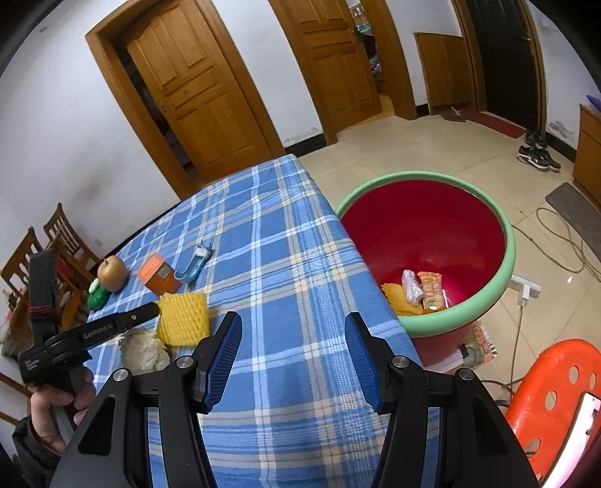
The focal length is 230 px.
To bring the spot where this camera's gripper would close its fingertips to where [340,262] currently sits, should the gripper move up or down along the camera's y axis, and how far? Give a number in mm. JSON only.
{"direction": "up", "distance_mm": 32}

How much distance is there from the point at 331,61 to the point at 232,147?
1241 mm

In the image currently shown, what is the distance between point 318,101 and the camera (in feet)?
5.05

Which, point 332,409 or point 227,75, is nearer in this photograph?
point 332,409

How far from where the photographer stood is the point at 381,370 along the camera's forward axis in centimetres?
7.2

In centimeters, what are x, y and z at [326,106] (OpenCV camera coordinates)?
(25.3, -123.3, 160.1)

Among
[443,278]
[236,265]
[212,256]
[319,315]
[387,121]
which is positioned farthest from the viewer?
[387,121]

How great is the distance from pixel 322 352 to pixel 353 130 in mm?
2172

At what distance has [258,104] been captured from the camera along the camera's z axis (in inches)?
57.34

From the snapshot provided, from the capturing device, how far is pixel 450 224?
0.30 m

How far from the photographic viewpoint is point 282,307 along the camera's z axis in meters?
0.21

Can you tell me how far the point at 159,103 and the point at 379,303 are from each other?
2386 mm

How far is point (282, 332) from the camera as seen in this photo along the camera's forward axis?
7.67 inches

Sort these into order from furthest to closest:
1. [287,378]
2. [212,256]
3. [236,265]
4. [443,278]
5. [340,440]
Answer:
[443,278]
[212,256]
[236,265]
[287,378]
[340,440]

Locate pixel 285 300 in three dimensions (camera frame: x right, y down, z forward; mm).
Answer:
(-9, 41, 218)

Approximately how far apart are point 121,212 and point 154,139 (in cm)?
75.4

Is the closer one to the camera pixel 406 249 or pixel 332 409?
pixel 332 409

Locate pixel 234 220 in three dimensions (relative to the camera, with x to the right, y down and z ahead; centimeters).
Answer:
(-9.5, -5.8, 35.3)

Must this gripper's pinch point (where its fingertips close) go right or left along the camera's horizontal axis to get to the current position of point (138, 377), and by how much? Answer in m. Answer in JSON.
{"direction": "left", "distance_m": 0.062}

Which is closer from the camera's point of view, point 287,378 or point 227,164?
point 287,378

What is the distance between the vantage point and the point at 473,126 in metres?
1.34

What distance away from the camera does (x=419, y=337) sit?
0.561 ft

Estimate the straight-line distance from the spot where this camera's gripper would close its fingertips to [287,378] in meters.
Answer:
0.07

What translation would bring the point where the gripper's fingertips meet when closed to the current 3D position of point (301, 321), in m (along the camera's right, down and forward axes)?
(0.004, 0.019, 0.067)

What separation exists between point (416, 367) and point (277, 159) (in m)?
0.46

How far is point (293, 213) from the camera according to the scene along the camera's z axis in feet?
1.01

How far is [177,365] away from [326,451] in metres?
0.12
